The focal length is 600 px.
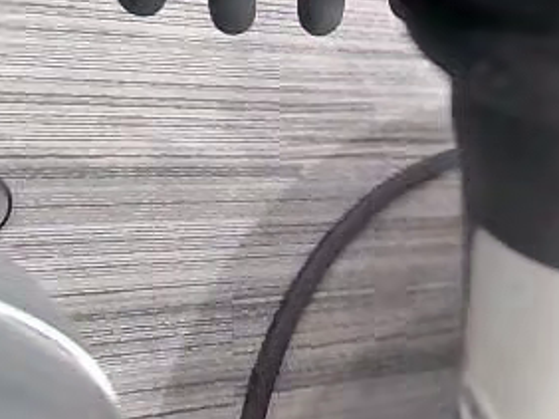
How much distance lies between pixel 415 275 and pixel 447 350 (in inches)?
3.79

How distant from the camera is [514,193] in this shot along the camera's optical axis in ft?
0.223

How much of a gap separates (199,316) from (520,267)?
1.784 ft

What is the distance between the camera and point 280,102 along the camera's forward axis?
0.617 m

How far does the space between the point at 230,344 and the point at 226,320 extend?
0.079 feet

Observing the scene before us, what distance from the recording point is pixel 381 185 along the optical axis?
0.659m

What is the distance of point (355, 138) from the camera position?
64.7 centimetres

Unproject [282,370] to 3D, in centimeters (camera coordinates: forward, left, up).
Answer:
(63.8, -0.3, -16.7)

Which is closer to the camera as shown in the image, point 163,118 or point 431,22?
point 431,22

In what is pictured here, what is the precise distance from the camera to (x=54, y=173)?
0.548m

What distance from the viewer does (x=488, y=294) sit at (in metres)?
0.079

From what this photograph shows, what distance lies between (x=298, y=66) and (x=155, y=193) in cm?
20.0

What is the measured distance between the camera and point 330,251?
646 mm

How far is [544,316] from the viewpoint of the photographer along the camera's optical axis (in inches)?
2.90

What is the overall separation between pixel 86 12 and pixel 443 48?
1.818 ft

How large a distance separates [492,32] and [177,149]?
53.9 cm

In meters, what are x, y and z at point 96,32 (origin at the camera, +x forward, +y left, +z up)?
(0.558, 0.173, 0.167)

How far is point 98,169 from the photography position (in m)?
0.559

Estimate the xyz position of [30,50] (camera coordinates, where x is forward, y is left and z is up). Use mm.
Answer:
(543, 227, 145)
